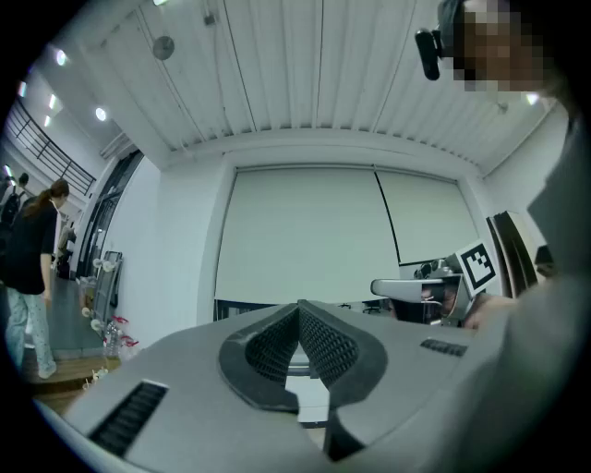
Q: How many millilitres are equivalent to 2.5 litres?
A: 2,500 millilitres
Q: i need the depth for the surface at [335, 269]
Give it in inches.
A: That's 41.8 inches.
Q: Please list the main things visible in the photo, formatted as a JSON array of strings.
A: ["gripper with black textured fingers", "pale window blinds", "black-and-white square marker", "person in a black top", "person wearing a dark head-mounted item", "ceiling lights", "ridged white ceiling", "railing"]
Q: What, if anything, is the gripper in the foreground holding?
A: The gripper does not appear to be holding anything.
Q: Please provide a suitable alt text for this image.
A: A fisheye view from a gripper shows a white room with covered windows and people on either side.
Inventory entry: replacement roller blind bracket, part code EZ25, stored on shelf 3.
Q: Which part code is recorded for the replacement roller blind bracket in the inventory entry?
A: The recorded part code is EZ25.
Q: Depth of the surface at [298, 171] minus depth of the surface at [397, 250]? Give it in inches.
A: Around 13.0 inches deeper.
